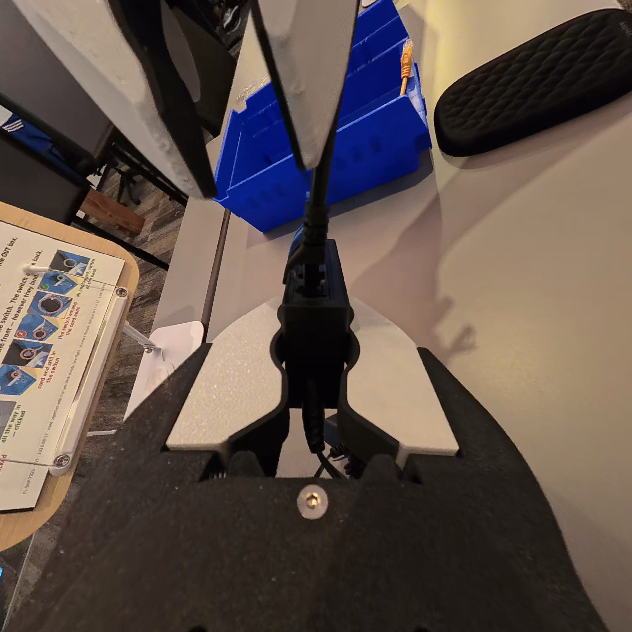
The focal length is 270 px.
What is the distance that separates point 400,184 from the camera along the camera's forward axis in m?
0.35

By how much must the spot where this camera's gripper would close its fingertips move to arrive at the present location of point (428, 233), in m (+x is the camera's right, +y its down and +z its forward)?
(0.131, -0.088, 0.162)

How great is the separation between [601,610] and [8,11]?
123.8 centimetres

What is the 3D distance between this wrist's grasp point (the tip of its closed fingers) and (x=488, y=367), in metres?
0.18

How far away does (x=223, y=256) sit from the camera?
50.6cm

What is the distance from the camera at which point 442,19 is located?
423 millimetres

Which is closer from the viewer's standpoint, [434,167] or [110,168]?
[434,167]

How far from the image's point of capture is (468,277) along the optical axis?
267 millimetres

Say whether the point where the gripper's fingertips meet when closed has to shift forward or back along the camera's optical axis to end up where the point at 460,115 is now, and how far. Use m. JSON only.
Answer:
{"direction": "forward", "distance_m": 0.172}

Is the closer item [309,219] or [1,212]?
[309,219]

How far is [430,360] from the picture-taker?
8.9 cm

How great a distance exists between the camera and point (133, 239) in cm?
275.5

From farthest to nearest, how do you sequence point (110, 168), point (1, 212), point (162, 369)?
point (110, 168)
point (162, 369)
point (1, 212)

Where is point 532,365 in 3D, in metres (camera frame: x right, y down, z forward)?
(0.177, 0.040, 0.217)

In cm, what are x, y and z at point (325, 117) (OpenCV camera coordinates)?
(0.2, -4.2, 5.6)

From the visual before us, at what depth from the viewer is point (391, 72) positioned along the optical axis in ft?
1.30

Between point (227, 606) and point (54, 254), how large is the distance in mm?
429

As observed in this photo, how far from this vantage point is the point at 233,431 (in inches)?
2.58

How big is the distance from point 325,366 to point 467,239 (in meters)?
0.26

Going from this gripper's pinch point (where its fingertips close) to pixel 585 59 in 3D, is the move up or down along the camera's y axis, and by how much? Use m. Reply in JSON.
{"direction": "up", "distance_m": 0.247}

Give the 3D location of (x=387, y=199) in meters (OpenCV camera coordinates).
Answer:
(0.096, -0.155, 0.353)

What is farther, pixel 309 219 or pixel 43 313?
pixel 43 313

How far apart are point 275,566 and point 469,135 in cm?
39.8

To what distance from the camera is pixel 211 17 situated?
11.031ft

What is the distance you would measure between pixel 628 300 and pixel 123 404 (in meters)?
2.32

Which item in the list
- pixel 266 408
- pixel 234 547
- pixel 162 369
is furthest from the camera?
pixel 162 369

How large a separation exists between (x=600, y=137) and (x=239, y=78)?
1048mm
